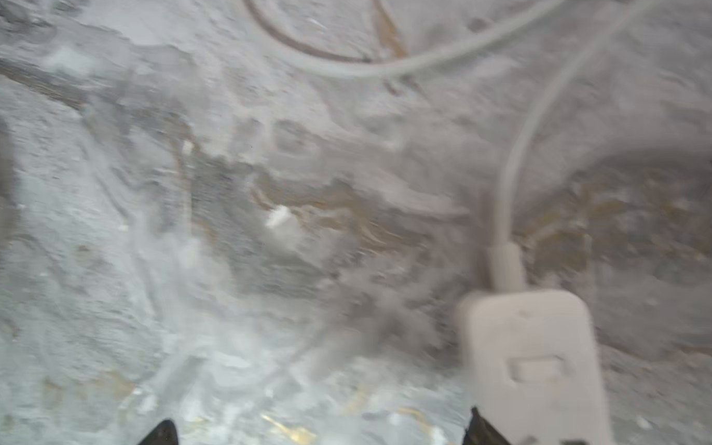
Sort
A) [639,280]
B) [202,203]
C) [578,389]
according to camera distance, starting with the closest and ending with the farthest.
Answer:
[578,389] < [639,280] < [202,203]

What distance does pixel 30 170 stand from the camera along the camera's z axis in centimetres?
18.9

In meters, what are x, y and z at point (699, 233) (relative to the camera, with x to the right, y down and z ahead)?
(0.134, 0.005, 0.149)

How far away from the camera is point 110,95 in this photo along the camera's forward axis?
7.46 inches

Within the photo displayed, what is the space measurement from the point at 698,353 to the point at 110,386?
263 millimetres

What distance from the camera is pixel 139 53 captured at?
19.0cm

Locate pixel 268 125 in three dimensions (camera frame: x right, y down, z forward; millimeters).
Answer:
(-46, -46, 176)

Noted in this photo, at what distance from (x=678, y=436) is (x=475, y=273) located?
9.1 centimetres

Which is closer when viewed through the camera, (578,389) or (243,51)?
(578,389)

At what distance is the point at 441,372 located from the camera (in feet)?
0.499

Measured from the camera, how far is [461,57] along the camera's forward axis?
0.167 metres

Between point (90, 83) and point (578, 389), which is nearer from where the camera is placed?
point (578, 389)

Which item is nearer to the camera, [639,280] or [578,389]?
[578,389]

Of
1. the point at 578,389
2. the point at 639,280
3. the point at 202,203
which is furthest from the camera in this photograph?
the point at 202,203

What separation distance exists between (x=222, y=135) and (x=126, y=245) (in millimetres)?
76

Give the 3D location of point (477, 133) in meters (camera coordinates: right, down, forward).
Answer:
(0.053, -0.037, 0.164)

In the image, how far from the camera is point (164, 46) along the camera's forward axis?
18.9 cm

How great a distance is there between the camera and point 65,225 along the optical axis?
182 mm

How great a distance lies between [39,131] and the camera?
0.192 meters

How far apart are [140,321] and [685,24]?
10.91 inches

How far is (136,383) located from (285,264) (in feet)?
0.323

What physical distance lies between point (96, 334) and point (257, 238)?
0.102 m

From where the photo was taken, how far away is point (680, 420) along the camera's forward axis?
14.1 centimetres
